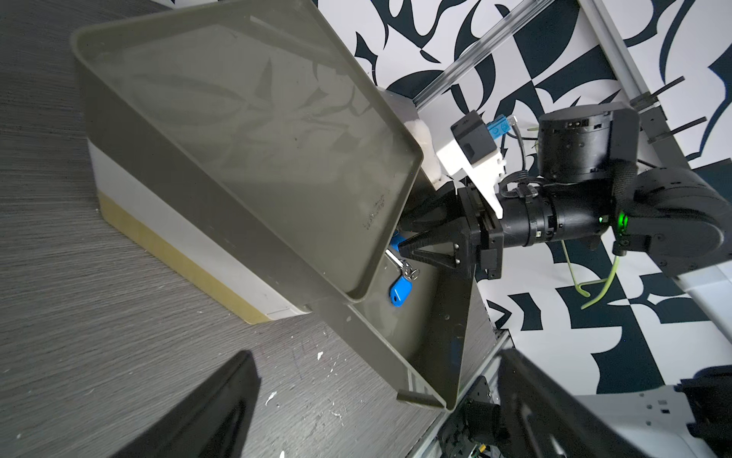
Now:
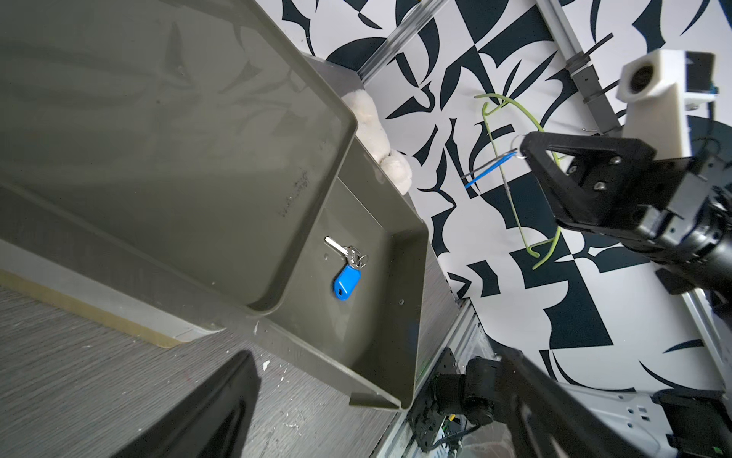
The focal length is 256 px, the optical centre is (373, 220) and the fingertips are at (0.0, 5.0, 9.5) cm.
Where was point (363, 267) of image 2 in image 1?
[414, 280]
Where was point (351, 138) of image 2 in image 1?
[418, 169]
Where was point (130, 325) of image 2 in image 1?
[232, 300]
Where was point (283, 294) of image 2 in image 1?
[368, 288]
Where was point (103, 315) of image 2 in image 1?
[218, 289]
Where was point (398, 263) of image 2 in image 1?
[446, 282]
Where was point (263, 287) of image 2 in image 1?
[355, 280]
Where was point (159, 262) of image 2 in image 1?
[291, 246]
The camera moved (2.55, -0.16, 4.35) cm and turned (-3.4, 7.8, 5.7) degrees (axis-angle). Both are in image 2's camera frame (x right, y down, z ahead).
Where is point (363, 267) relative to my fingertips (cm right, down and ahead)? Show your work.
In image 1: (414, 280)
Lens distortion: small
Corrected for the turn = (414, 280) rotated by (3.4, -7.8, -5.7) degrees = (383, 261)
Shift in x = 383 - 363 = 20 px
Pixels from centre = 383 - 373 = 10 px
Depth = (focal length · move right - pixels from centre · move ahead) / shift = (256 · 2.55 - 10 · 4.35) / 20 = (652.8 - 43.5) / 20 = 609.3 / 20 = 30.5 cm
Right of the camera ≈ -1.2 cm
Down from the camera ≈ 5.3 cm
From the fingertips = (right, down, depth) - fingertips = (-1.2, 5.3, 30.5) - (0.0, 5.0, 9.5) = (-1.2, 0.3, 21.0) cm
Between the fingers? no
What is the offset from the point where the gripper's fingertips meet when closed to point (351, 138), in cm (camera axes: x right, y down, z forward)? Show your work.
In image 1: (418, 169)
Lens distortion: small
Corrected for the turn = (418, 169) rotated by (3.4, -7.8, -5.7) degrees = (377, 151)
Shift in x = 377 - 351 = 26 px
Pixels from centre = 377 - 373 = 4 px
Depth = (focal length · move right - pixels from centre · move ahead) / shift = (256 · 2.55 - 4 · 4.35) / 26 = (652.8 - 17.4) / 26 = 635.4 / 26 = 24.4 cm
Right of the camera ≈ -2.1 cm
Down from the camera ≈ -7.3 cm
From the fingertips = (right, down, depth) - fingertips = (-2.1, -7.3, 24.4) - (0.0, 5.0, 9.5) = (-2.1, -12.3, 14.9) cm
Between the fingers? no
